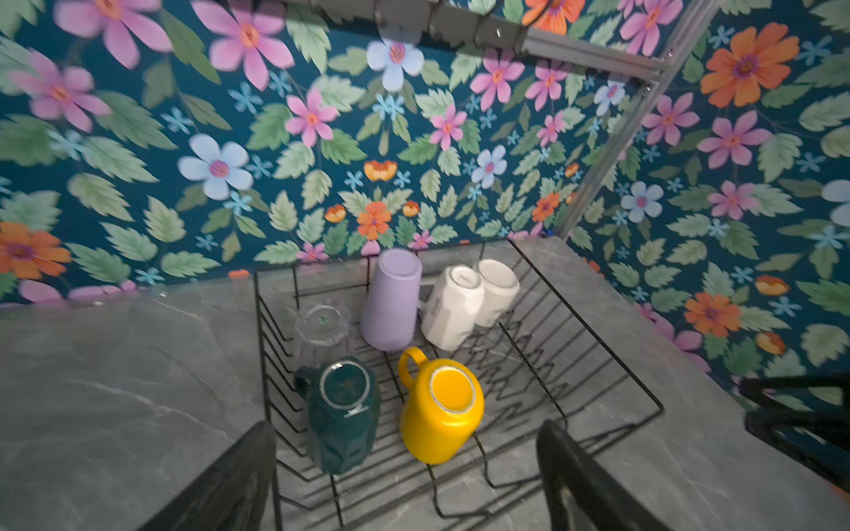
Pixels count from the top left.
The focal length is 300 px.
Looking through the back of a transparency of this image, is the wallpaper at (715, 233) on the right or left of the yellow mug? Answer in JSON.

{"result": "left"}

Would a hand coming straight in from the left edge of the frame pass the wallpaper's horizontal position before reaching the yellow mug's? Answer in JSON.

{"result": "no"}

